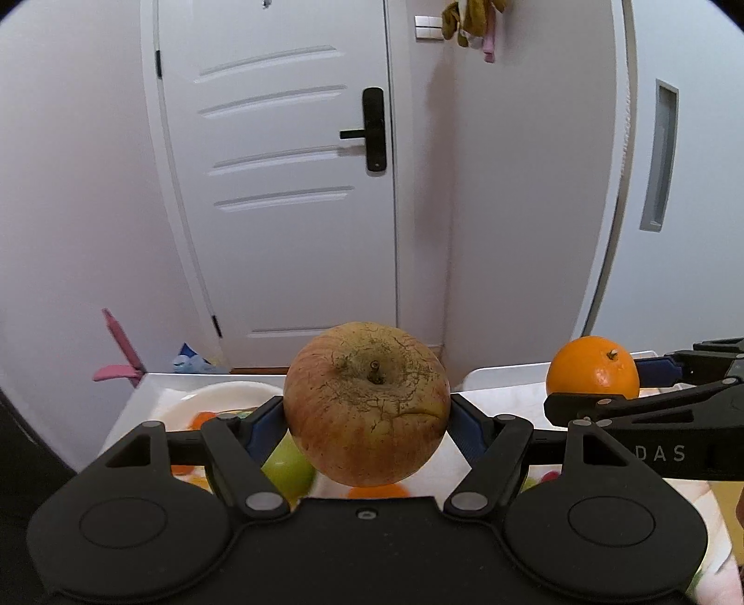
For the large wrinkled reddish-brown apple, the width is 6.3 cm.
